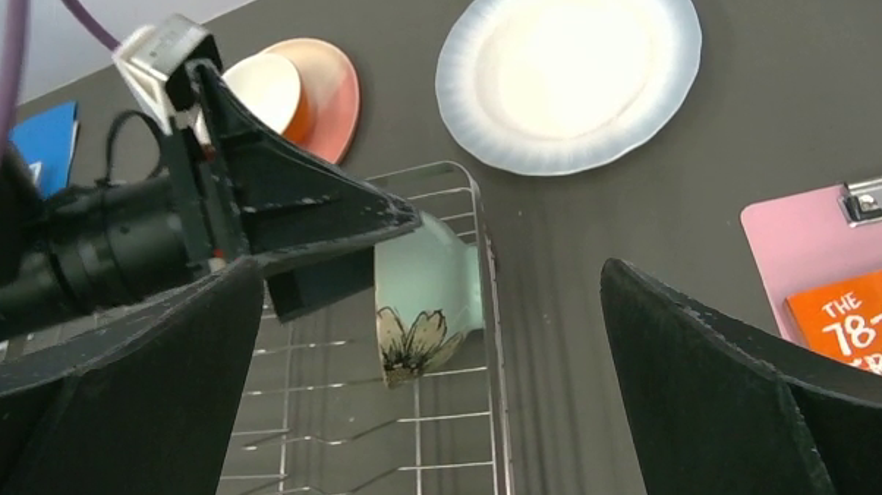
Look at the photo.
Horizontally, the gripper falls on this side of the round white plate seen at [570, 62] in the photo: left
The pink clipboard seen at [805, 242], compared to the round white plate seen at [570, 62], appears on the right side in the image.
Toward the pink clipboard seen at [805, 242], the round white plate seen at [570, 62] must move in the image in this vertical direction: down.
